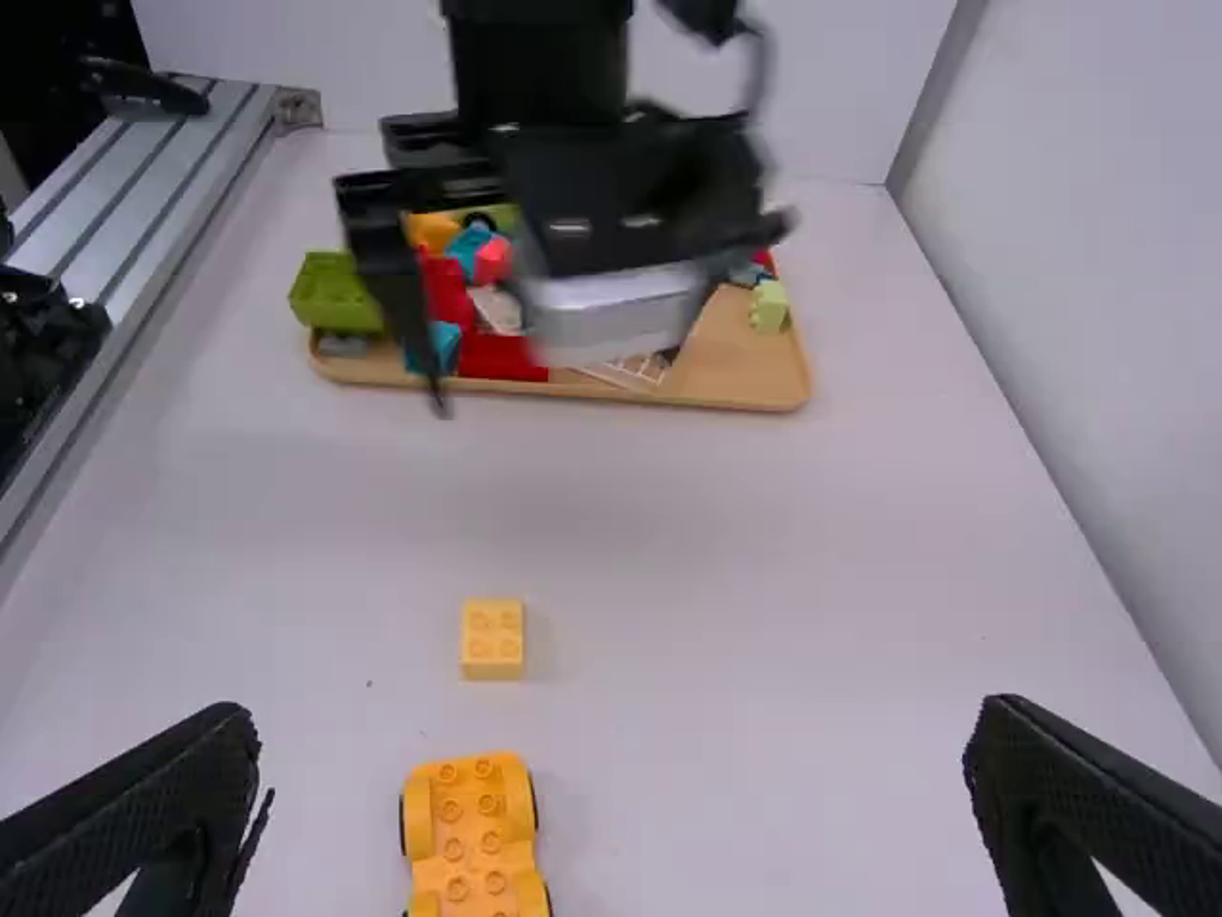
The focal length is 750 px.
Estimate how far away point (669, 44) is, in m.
0.736
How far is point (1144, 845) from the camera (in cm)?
6.5
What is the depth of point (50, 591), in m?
0.396
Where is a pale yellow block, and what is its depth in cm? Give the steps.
Pixel: (493, 621)
Edges: (493, 598), (493, 679)
Size in pixels = 679 − 598 = 81 px
Actual size ≈ 4.3 cm
Distance = focal length × actual size / size in pixels = 750 × 4.3 / 81 = 39.8 cm
